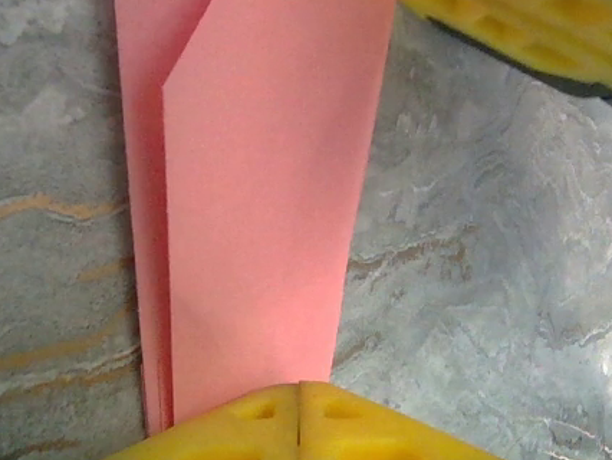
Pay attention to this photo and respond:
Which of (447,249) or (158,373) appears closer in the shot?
(158,373)

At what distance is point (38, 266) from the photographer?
6.5cm

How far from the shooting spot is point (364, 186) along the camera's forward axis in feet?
0.360

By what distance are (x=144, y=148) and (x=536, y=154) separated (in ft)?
0.436

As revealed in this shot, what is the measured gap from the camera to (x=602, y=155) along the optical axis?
0.709 feet

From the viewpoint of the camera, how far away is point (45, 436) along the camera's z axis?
68 mm

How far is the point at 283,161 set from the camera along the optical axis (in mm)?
92

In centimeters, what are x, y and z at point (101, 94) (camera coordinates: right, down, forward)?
(-2.6, -1.7, 6.9)

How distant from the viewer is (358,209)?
0.357 ft

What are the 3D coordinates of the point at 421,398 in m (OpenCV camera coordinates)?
(0.027, 0.039, 0.134)

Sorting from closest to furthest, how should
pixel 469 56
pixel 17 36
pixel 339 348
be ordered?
1. pixel 17 36
2. pixel 339 348
3. pixel 469 56

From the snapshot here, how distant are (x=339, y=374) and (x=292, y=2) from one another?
0.068 m

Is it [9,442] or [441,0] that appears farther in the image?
[441,0]

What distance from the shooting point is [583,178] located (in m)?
0.203

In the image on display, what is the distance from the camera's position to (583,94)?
0.384 ft

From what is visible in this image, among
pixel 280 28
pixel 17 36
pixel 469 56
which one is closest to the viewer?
pixel 17 36

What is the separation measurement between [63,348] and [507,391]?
0.139m

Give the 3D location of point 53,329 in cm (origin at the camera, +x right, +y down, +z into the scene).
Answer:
(-3.1, 1.2, 6.8)

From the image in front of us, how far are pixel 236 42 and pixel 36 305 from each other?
0.045 meters

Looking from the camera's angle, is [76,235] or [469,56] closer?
[76,235]

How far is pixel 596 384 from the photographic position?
23.7 centimetres

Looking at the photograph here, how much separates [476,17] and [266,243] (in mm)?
58
